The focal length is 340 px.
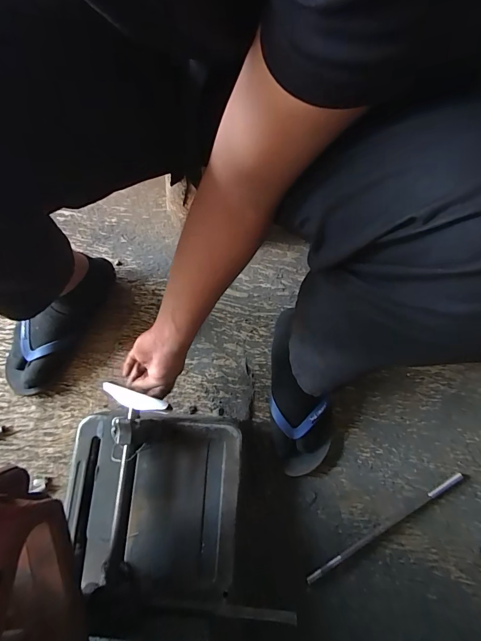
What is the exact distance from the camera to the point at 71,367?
0.610 m

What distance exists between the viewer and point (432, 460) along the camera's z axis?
1.881ft

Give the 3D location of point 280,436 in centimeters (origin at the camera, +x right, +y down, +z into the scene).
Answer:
(6.5, 18.9, 55.4)

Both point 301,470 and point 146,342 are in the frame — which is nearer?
point 146,342

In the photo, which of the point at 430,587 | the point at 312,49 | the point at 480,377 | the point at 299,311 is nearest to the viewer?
the point at 312,49

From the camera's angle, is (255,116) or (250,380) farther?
(250,380)

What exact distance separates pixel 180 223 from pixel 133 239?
105mm

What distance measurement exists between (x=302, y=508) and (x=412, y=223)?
0.518 metres

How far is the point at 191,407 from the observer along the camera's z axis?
59.6 centimetres

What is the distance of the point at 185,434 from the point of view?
1.695 ft

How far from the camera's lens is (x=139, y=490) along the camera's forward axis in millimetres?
495

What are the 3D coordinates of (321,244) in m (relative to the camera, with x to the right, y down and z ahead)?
(0.062, -0.058, 0.258)

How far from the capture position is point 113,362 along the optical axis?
0.613 metres

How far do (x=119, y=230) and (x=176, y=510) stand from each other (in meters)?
0.521

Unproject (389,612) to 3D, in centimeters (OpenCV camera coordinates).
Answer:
(22.7, 44.5, 51.7)

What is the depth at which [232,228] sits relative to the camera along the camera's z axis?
31.8cm

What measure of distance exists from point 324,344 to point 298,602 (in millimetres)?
425

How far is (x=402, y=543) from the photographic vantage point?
54.4 centimetres

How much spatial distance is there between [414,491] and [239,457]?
11.82 inches

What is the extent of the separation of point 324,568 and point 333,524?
0.206 ft

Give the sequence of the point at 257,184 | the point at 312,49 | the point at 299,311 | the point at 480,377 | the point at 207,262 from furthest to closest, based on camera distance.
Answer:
the point at 480,377 → the point at 299,311 → the point at 207,262 → the point at 257,184 → the point at 312,49

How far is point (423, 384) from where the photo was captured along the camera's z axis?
0.616m

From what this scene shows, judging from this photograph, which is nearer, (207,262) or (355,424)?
(207,262)
